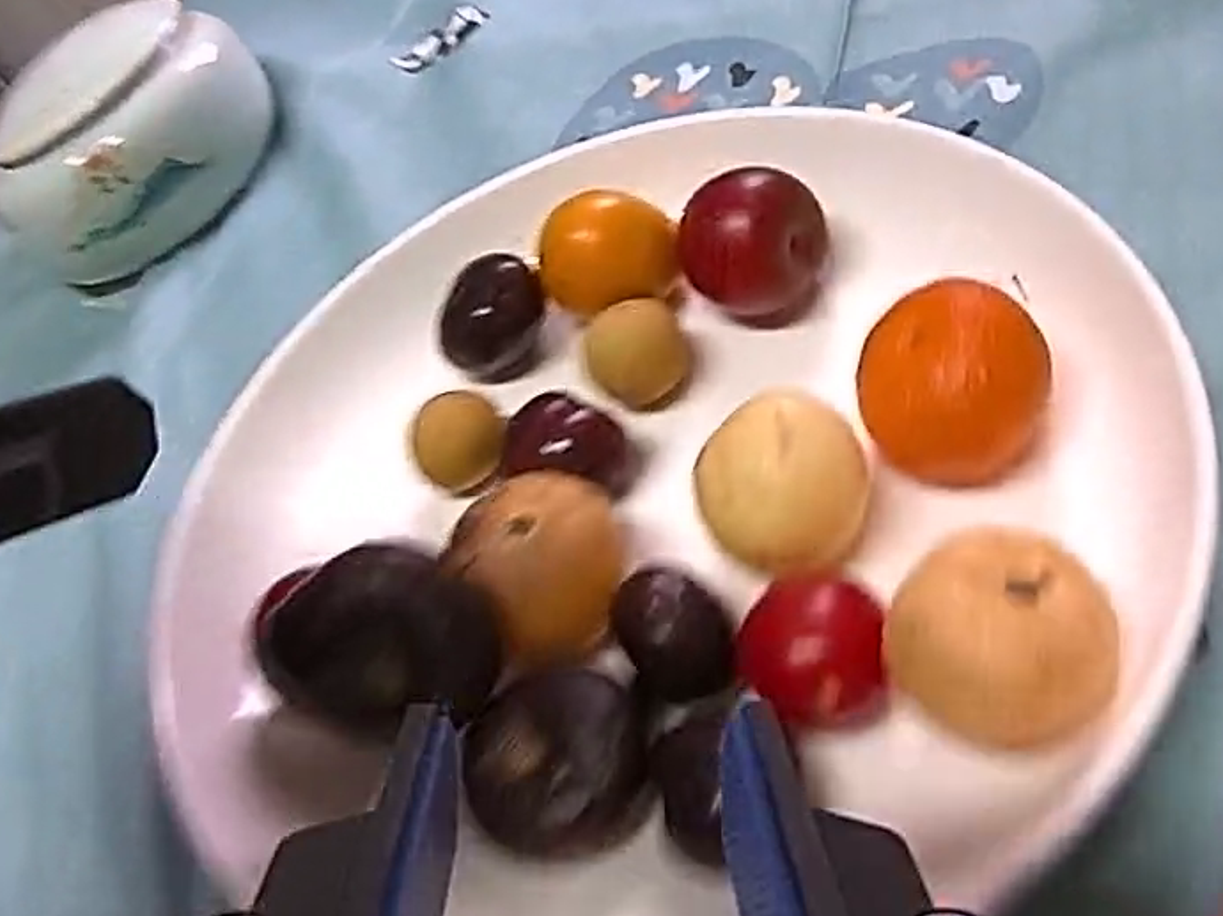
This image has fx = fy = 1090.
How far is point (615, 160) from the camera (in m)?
0.317
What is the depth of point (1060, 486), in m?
0.221
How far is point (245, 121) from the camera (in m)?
0.430
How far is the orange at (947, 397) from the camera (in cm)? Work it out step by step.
True size ≈ 4.4 cm
Edge pixels: (921, 478), (986, 283)
Size in pixels = √((986 − 921)² + (478 − 283)²) = 206 px
Depth = focal length × true size ÷ size in pixels = 1090 × 4.4 ÷ 206 = 23.3 cm
